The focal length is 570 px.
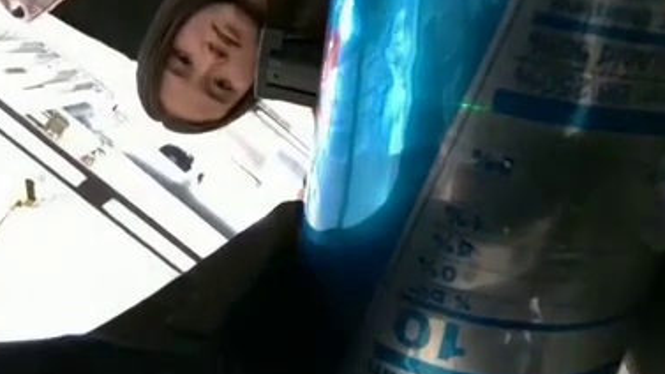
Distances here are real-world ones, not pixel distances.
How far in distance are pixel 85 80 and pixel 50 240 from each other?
1.380 meters

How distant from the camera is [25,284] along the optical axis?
2.362m

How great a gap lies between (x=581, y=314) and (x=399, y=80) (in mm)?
39

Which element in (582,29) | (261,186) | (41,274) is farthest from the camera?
(261,186)

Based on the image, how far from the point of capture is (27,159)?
2.575 metres

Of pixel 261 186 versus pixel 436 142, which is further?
pixel 261 186

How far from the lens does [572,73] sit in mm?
62

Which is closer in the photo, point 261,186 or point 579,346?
point 579,346

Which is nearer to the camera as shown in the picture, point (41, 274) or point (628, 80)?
point (628, 80)

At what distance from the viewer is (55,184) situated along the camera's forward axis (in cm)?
255.5

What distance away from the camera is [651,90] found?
0.064 meters

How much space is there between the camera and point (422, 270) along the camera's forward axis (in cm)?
7.3

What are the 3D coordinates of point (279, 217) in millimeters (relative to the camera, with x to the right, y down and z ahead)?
(-8, 5, 98)

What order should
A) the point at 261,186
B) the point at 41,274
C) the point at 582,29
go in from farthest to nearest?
the point at 261,186 > the point at 41,274 > the point at 582,29

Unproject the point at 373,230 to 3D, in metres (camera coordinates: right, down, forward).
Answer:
(0.005, 0.006, 0.075)

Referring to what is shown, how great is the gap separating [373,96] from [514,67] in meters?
0.018

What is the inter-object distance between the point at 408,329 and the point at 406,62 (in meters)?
0.034

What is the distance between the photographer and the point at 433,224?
0.233 ft

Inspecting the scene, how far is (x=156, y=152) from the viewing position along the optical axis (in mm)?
3850

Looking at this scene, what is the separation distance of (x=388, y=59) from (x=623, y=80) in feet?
0.092

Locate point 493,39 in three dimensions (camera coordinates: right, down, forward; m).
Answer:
(0.018, -0.017, 0.063)

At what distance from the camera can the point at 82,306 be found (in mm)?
2387

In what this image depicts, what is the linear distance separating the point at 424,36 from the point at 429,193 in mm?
19
